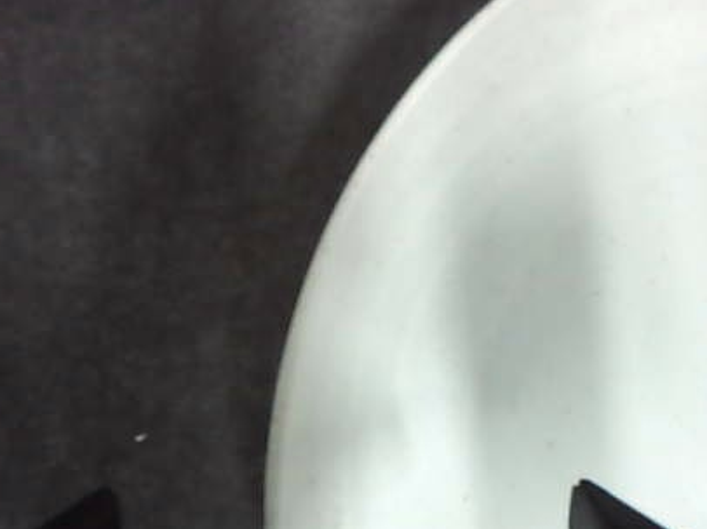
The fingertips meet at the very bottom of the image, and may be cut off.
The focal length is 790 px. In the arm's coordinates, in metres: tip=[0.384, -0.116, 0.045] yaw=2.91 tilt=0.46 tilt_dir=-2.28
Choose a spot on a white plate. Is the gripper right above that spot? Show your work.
White plate: pixel (596, 334)
Spot straight below the gripper: (346, 501)
Offset right in the picture ~ 0.052 m
Offset up in the picture ~ 0.028 m
Picture right, in the arm's axes = (cos(yaw), sin(yaw)) = (cos(2.91), sin(2.91)) = (-0.973, 0.230)
Picture up, in the arm's axes = (-sin(yaw), cos(yaw)) = (-0.230, -0.973)
Move = offset right * picture right + offset up * picture up = 0.052 * (-0.973, 0.230) + 0.028 * (-0.230, -0.973) = (-0.057, -0.015) m
Goal = tip + move = (0.384, -0.116) + (-0.057, -0.015) = (0.327, -0.131) m
Distance to move = sqrt((-0.057)**2 + (-0.015)**2) = 0.059 m
Lined up (within 0.02 m)? 0.059 >= 0.02, so no
